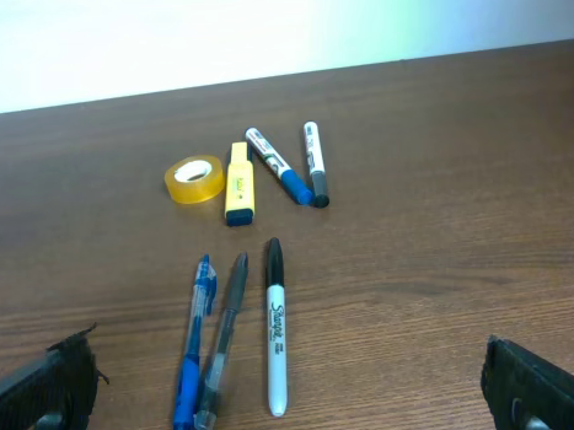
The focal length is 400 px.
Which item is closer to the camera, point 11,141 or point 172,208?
point 172,208

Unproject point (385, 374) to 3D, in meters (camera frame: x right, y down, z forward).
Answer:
(0.059, 0.096, 0.239)

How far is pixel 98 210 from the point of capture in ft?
1.26

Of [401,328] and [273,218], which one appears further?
[273,218]

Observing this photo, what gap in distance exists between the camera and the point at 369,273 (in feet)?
0.98

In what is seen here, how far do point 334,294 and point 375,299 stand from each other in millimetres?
29

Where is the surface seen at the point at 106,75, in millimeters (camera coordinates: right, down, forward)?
(-257, -199, 568)

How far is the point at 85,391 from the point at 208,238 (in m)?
0.25

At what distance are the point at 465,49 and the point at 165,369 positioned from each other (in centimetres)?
60.5

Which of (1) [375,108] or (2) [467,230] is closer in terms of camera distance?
(2) [467,230]

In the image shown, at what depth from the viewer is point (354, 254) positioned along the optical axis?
1.028ft

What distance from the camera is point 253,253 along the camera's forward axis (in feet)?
1.06

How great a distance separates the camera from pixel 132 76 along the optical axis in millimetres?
573

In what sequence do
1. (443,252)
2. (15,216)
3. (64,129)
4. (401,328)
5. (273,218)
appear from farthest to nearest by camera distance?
(64,129)
(15,216)
(273,218)
(443,252)
(401,328)

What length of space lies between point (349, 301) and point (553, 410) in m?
0.21

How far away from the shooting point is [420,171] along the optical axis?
387mm

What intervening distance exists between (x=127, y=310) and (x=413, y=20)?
53.2 centimetres

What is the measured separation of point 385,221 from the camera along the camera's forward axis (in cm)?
33.8

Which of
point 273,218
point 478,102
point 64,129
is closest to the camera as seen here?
point 273,218

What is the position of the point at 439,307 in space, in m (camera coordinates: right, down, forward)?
(0.104, 0.063, 0.270)

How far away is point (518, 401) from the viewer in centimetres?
8.1

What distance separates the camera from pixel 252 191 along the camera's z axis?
1.207ft

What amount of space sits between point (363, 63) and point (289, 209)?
1.130 feet
